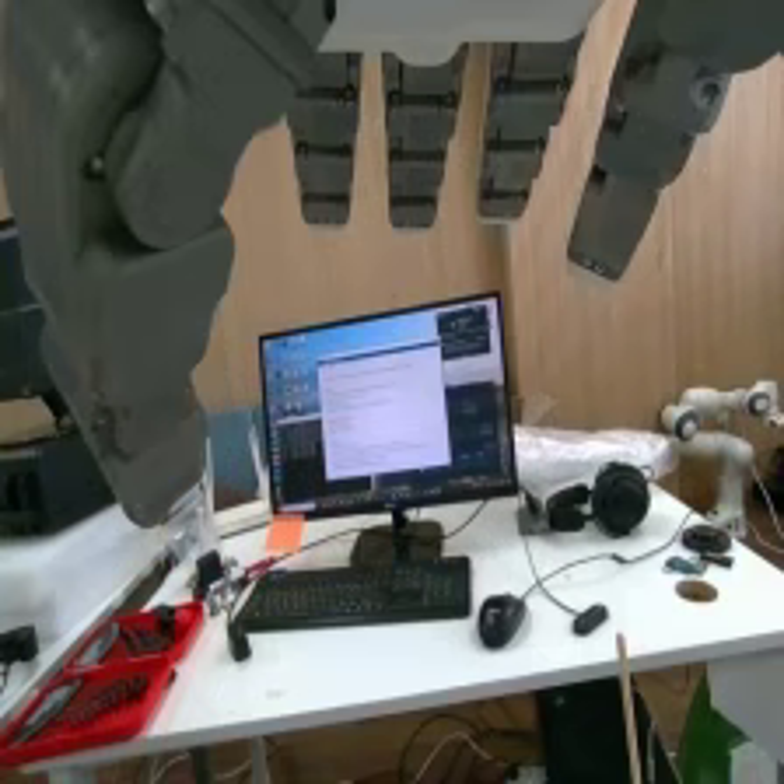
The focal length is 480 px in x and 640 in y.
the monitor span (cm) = 52.6
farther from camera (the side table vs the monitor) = monitor
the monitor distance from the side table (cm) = 42.7
